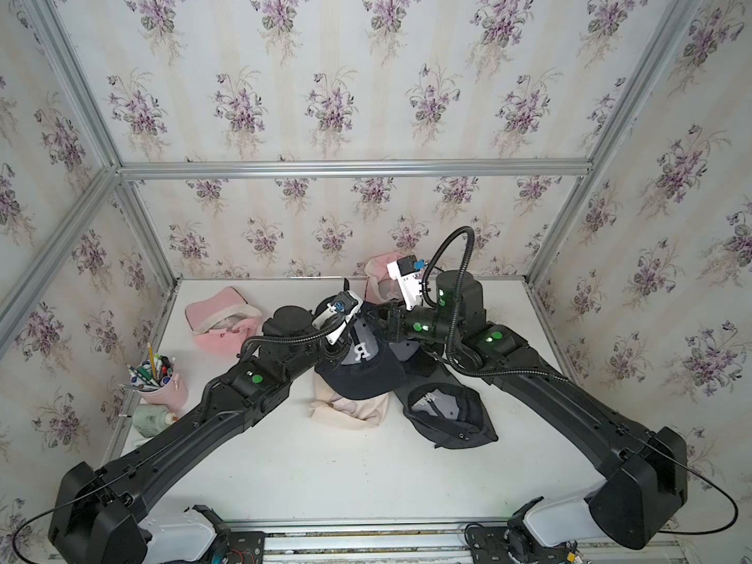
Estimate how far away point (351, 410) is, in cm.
93.9
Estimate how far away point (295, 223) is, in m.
1.133
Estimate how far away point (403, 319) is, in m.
0.663
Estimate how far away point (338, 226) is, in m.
1.151
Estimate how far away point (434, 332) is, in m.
0.637
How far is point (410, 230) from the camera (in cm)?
117.2
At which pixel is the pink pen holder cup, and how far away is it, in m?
(156, 380), 0.905 m
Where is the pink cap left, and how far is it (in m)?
(222, 323), 1.115 m
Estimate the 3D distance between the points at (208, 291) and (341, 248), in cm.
44.4
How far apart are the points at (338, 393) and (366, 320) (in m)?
0.213
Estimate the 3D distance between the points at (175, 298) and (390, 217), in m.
0.707
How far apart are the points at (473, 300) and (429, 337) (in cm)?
11.2
